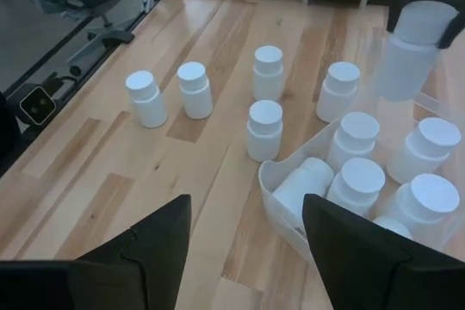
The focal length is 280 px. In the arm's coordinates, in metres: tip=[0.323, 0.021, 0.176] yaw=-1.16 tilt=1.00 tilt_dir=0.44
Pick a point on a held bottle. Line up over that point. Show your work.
Held bottle: at (414, 46)
Where the gripper would land: (243, 297)
Offset right in the image ≈ 0.136 m
Offset up in the image ≈ 0.144 m
Image right, in the arm's axes = (cos(yaw), sin(yaw)) = (cos(-1.16), sin(-1.16)) = (0.399, -0.917)
Image up, in the arm's axes = (-sin(yaw), cos(yaw)) = (0.917, 0.399)
Move = offset right × image right + offset up × image up = 0.136 × (0.399, -0.917) + 0.144 × (0.917, 0.399) = (0.186, -0.067) m
New position = tip + move = (0.323, 0.021) + (0.186, -0.067) = (0.509, -0.046) m
Length of the move = √(0.186² + (-0.067)²) = 0.198 m
Lined up to begin with (within 0.02 m)? 0.198 ≥ 0.02, so no
